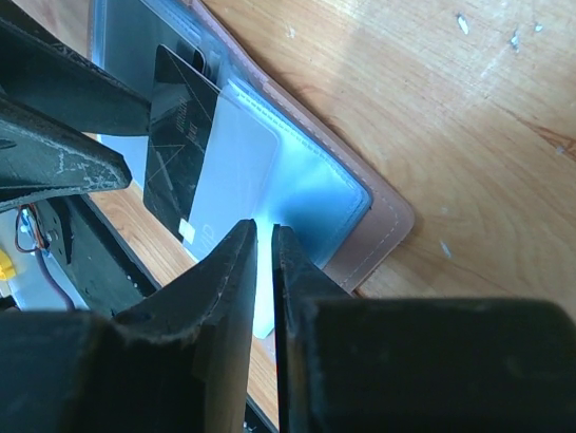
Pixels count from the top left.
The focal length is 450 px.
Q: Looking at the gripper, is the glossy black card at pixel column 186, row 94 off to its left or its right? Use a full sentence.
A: With respect to the fingers, the glossy black card at pixel column 186, row 94 is located on the left.
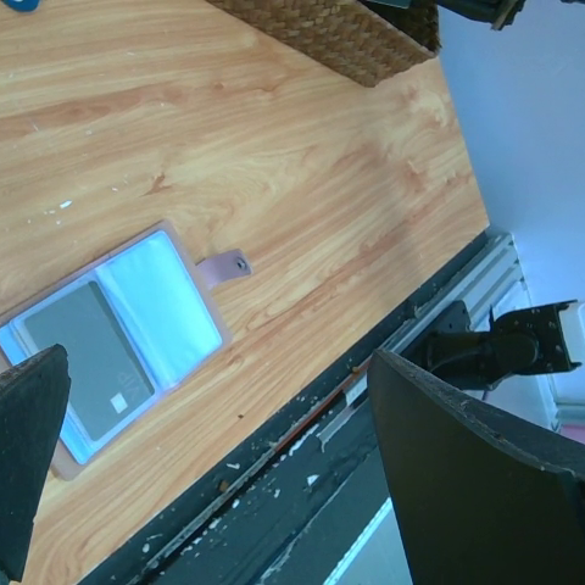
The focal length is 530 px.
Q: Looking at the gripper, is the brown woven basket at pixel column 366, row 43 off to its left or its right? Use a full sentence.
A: With respect to the fingers, the brown woven basket at pixel column 366, row 43 is located on the right.
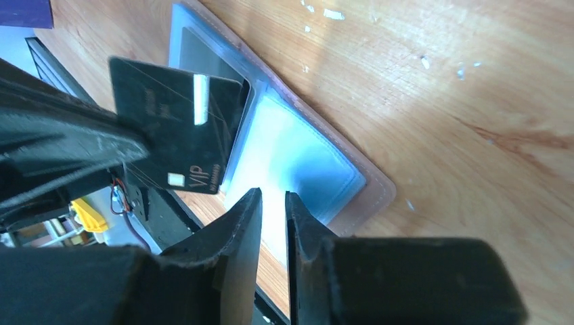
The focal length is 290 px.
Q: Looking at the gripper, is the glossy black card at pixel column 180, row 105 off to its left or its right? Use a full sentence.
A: With respect to the fingers, the glossy black card at pixel column 180, row 105 is located on the left.
